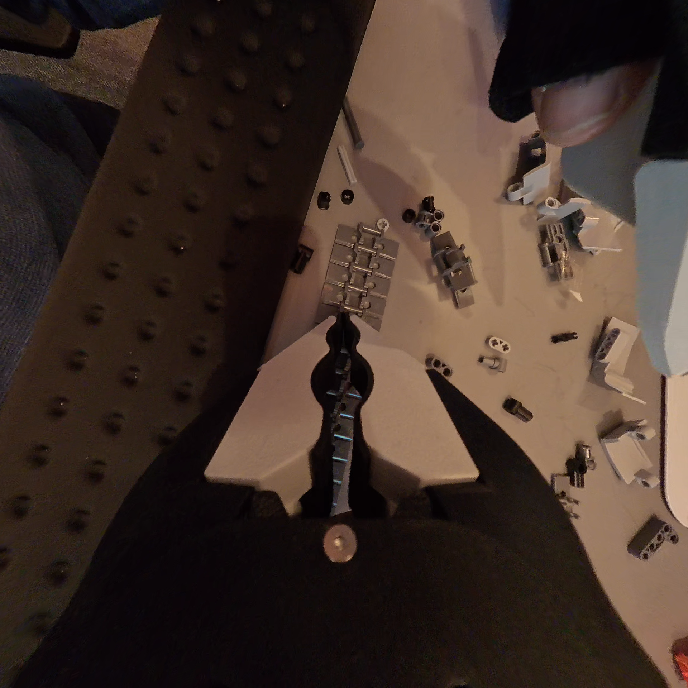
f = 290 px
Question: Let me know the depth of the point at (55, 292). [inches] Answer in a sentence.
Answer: Relative to the camera, the point at (55, 292) sits at a depth of 5.1 inches.

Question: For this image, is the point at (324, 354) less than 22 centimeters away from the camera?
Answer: Yep

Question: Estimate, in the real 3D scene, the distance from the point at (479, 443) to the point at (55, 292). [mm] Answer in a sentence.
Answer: distance from the point at (479, 443) to the point at (55, 292) is roughly 179 millimeters

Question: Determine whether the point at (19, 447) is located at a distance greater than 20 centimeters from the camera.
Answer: Nope

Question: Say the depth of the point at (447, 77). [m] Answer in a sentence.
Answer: The estimated depth of the point at (447, 77) from the camera is 0.189 meters.

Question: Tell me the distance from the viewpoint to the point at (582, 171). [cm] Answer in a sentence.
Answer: The point at (582, 171) lies at roughly 8.5 centimeters from the camera.

